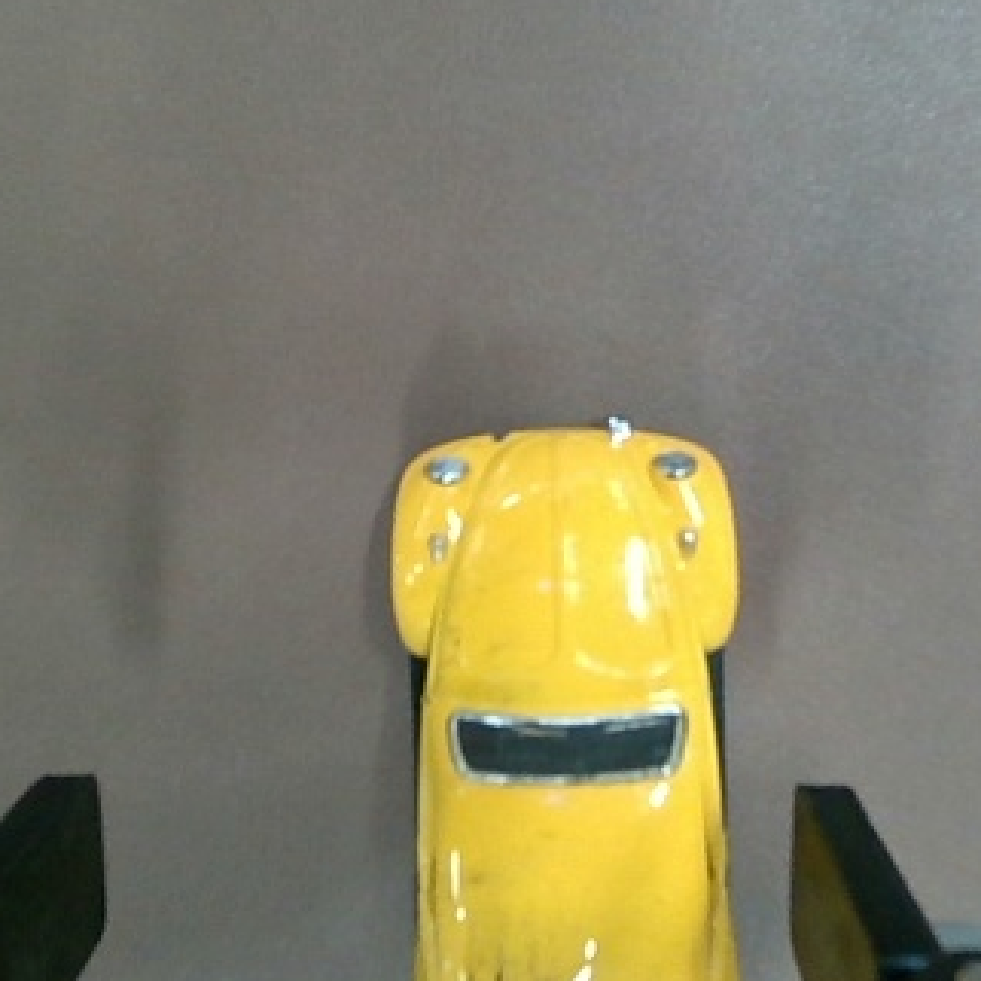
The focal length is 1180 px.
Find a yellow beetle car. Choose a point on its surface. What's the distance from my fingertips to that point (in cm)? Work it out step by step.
Where the fingertips would meet: pixel (457, 808), depth ≈ 16.4 cm
Yellow beetle car: pixel (565, 559), depth ≈ 14.2 cm
Ahead = object depth − fingertip depth = 14.2 − 16.4 = -2.2 cm
Right of the fingertips ≈ 1.4 cm
Down from the fingertips ≈ -3.8 cm
Straight-line distance = √(ahead² + right² + down²) = √((-2.2)² + 1.4² + (-3.8)²) = 4.6 cm
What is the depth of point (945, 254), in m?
0.17
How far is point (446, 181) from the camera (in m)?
0.17
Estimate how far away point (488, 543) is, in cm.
14.4
